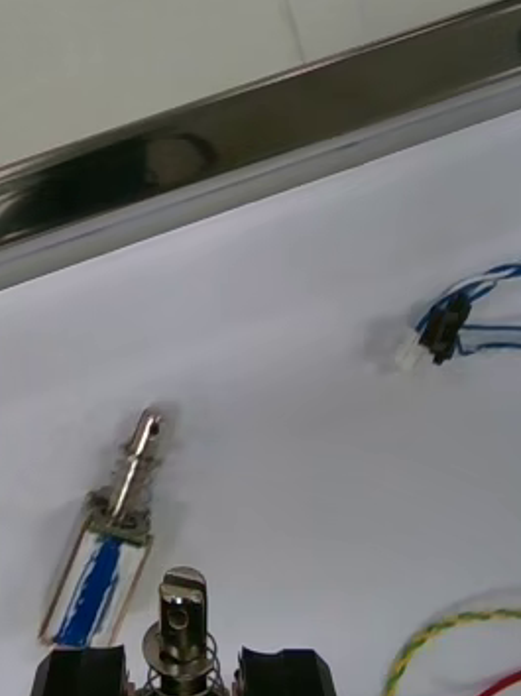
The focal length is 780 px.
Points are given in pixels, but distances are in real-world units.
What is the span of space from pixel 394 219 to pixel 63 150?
75 mm

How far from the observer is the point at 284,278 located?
163mm

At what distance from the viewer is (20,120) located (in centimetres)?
14.4

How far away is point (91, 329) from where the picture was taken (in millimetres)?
157

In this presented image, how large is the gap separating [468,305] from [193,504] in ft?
0.241

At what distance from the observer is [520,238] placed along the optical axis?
0.563 ft

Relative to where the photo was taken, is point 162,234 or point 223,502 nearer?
point 162,234

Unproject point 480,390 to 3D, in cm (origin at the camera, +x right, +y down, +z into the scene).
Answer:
(5.0, 0.9, 18.1)

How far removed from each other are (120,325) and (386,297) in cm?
5.7

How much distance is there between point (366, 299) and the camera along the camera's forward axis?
0.552 ft

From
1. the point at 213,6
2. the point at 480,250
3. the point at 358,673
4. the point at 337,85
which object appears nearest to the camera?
the point at 337,85

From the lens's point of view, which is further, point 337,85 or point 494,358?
point 494,358

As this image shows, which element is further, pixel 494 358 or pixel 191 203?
pixel 494 358

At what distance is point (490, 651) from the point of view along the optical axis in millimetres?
205

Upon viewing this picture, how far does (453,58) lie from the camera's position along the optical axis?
0.127m

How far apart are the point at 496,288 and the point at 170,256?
7.2 centimetres

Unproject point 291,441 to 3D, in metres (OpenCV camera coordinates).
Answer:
(0.007, 0.021, 0.175)

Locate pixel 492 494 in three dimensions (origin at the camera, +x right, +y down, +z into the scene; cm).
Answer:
(5.5, 3.4, 19.0)

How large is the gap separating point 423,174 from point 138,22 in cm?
6.5

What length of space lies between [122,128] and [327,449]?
0.089 m

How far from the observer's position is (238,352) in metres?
0.166

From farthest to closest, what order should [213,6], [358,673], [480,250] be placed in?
1. [358,673]
2. [480,250]
3. [213,6]

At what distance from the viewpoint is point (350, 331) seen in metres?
0.170
